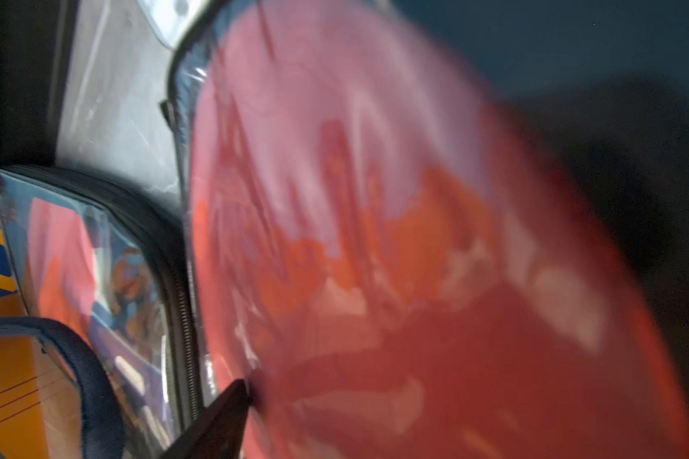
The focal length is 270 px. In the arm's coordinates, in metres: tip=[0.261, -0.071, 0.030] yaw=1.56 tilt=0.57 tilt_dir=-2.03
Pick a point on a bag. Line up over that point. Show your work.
Bag: pixel (97, 253)
Spot straight below the gripper: (387, 349)
Error right in the picture ≈ -0.192 m
Error up in the picture ≈ 0.021 m
Picture right, in the arm's axes = (cos(yaw), sin(yaw)) = (cos(1.56), sin(1.56)) = (0.011, 1.000)
Picture up, in the arm's axes = (-sin(yaw), cos(yaw)) = (-1.000, 0.011)
Move = error right * picture right + error up * picture up = -0.192 * (0.011, 1.000) + 0.021 * (-1.000, 0.011) = (-0.023, -0.192) m
Target = tip + move = (0.261, -0.071) + (-0.023, -0.192) = (0.238, -0.263) m
Distance to move = sqrt((-0.023)^2 + (-0.192)^2) = 0.193 m
Already lined up (within 0.02 m)? 0.193 >= 0.02, so no
